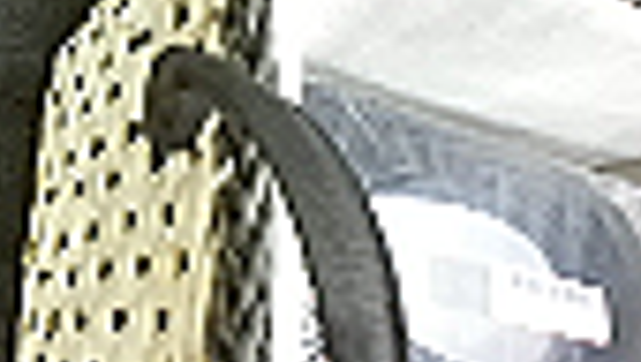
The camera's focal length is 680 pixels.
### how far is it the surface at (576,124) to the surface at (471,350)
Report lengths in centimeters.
~14.2 centimeters

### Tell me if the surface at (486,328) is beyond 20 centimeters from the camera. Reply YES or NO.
YES

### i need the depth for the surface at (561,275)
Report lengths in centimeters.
~38.0 centimeters

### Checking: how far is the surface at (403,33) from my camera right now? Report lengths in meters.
~0.278 meters

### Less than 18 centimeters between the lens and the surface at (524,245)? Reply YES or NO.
NO

